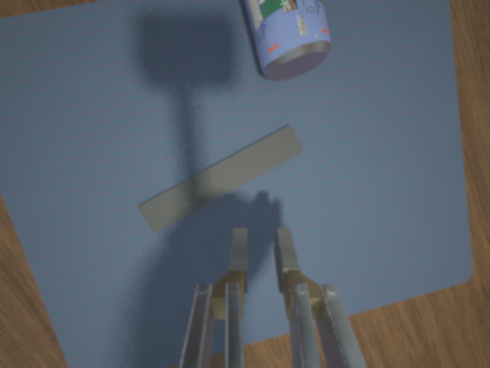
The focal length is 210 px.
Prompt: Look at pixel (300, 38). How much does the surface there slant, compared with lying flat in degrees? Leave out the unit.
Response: 11

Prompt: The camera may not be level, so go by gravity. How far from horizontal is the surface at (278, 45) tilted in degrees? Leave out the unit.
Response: 42

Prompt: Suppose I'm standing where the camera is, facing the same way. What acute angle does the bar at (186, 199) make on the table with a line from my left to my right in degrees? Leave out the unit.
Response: 28

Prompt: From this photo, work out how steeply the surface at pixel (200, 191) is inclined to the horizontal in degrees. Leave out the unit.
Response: 0

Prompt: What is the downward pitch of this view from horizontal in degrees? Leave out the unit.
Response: 82

